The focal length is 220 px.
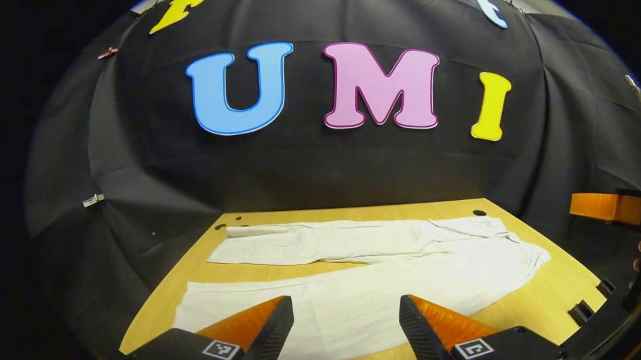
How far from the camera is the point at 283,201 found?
723mm

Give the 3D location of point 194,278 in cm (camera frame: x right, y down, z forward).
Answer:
(-32.4, 26.2, 41.9)

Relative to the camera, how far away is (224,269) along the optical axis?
0.463 m

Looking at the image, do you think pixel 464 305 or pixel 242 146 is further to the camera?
pixel 242 146

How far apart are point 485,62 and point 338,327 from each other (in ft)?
2.948

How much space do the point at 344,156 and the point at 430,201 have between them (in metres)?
0.376

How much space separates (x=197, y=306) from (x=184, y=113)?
1.956 feet

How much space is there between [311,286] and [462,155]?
64.8 cm

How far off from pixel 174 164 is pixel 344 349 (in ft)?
2.507

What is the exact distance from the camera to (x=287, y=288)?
0.391 m

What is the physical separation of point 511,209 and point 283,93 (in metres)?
1.045

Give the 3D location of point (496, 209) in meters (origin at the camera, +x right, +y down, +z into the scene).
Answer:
(0.672, 0.113, 0.628)

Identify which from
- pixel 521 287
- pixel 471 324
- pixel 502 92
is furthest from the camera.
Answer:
pixel 502 92

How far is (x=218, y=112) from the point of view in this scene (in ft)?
1.824

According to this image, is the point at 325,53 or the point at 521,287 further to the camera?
the point at 325,53

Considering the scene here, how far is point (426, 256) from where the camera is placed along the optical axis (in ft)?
1.445

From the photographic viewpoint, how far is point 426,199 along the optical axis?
2.337ft

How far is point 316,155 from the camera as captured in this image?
63.7 cm

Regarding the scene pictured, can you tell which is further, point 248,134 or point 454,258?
point 248,134

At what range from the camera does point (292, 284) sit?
0.401 m

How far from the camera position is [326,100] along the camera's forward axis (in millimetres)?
555

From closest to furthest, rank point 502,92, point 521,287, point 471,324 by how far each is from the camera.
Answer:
1. point 471,324
2. point 521,287
3. point 502,92

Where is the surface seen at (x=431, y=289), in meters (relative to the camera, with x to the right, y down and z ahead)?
(0.215, 0.243, 0.334)
